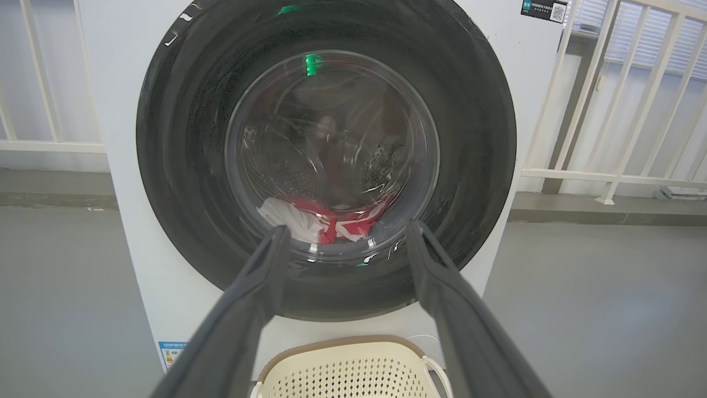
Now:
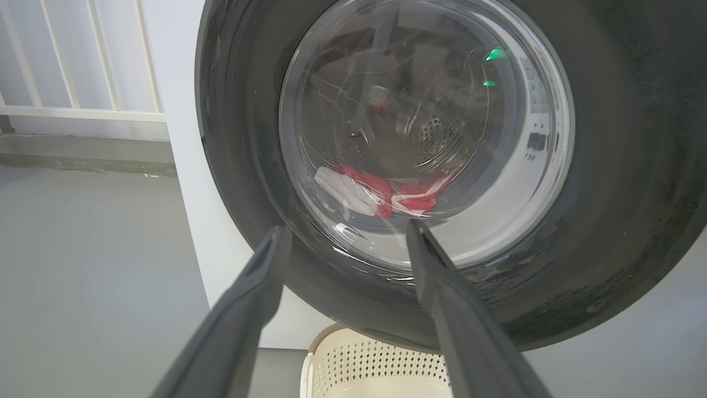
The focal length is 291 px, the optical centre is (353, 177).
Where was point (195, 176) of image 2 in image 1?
[140, 210]
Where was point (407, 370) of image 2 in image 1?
[359, 391]
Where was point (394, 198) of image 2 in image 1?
[338, 224]
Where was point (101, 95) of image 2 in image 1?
[41, 126]
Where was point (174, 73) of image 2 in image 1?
[120, 113]
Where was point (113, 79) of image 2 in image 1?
[55, 110]
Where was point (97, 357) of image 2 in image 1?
out of view
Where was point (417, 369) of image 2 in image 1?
[369, 389]
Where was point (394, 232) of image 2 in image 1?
[339, 255]
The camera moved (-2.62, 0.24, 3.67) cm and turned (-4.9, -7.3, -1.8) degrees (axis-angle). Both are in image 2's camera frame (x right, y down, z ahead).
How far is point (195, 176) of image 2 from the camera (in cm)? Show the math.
In image 1: (140, 210)
Lens distortion: small
With the camera's turn undone = (140, 210) rotated by (4.9, 7.3, 1.8) degrees = (193, 178)
Disparity in x = 193 - 195 = -2 px, too small to triangulate
Depth ≈ 36.2 cm
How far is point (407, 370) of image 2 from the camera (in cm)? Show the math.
In image 1: (359, 391)
Lens distortion: small
With the camera's turn undone = (359, 391) rotated by (4.9, 7.3, 1.8) degrees = (389, 357)
Disparity in x = 389 - 407 = -18 px
Pixels from centre = 389 - 353 = 36 px
Depth = (focal length · move right - pixels from centre · move ahead) / disparity = (291 · (-2.62) - 36 · 3.67) / (-18) = (-762.42 - 132.12) / (-18) = -894.54 / (-18) = 49.7 cm
